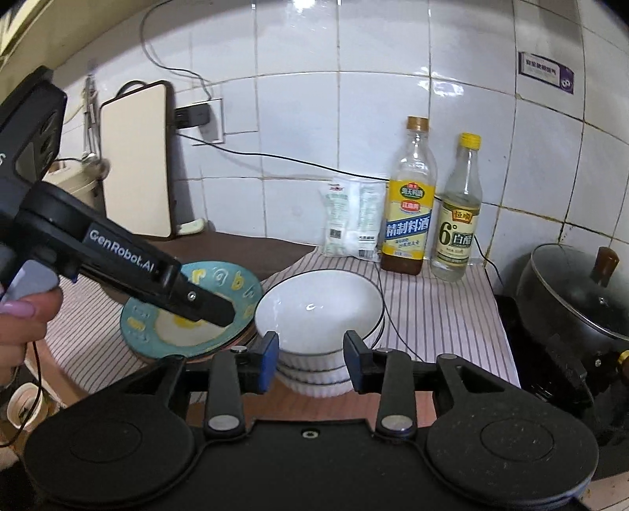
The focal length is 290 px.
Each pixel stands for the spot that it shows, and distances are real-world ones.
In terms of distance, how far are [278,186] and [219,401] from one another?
516mm

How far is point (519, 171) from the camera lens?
0.383 metres

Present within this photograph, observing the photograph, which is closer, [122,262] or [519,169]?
[122,262]

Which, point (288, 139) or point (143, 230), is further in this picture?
point (143, 230)

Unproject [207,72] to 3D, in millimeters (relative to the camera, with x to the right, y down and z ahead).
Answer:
(-197, -389, 442)

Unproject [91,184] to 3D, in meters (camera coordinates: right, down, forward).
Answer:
(-0.579, -0.236, 0.590)

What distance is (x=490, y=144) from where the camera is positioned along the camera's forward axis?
380 millimetres

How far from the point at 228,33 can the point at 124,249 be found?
20.75 inches

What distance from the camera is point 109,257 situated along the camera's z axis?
0.096m

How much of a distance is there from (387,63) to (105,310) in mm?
609

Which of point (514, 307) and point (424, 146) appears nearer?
point (424, 146)

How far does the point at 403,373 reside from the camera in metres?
0.080

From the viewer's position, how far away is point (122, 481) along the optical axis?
3.4cm

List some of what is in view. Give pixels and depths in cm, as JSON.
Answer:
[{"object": "table", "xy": [433, 315], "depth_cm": 39.2}]

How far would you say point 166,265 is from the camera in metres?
0.116

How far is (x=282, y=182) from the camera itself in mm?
534

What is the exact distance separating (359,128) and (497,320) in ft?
1.230

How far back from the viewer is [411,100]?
0.388 metres
